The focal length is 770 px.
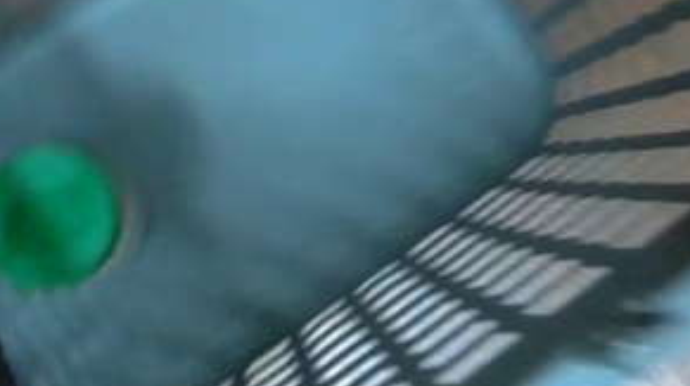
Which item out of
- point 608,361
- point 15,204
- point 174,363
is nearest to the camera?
point 608,361

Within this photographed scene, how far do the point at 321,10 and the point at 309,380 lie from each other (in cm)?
22.2

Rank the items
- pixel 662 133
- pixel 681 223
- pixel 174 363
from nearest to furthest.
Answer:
pixel 681 223, pixel 662 133, pixel 174 363

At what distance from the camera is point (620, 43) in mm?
382

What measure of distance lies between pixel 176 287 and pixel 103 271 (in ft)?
0.140

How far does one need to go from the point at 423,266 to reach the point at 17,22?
0.855 ft

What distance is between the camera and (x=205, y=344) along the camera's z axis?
445 mm

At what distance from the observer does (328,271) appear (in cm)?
45.2

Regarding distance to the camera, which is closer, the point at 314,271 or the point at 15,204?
the point at 15,204

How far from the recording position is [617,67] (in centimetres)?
39.1

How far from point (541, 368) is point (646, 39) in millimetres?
207

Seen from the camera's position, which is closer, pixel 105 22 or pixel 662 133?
pixel 662 133

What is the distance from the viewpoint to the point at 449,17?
467 millimetres

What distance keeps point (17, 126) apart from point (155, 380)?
16.4cm

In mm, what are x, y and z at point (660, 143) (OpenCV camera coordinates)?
(134, -21, 326)

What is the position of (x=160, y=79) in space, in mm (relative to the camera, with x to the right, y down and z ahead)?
(-109, -67, 449)

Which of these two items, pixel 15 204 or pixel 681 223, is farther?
pixel 15 204

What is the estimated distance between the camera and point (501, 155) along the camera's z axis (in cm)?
46.2

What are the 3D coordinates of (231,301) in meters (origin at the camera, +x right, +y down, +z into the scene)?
(-0.065, 0.061, 0.448)

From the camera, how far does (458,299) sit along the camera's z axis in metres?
0.319

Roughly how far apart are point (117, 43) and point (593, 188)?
0.280 metres

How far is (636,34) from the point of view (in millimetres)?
366

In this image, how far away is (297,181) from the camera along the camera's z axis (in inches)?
17.87
